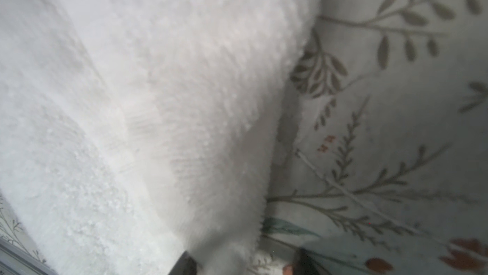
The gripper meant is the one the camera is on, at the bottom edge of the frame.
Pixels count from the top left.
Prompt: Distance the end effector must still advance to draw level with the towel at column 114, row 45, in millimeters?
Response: 8 mm

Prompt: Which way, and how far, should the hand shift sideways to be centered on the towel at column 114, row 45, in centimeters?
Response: left by 3.6 cm

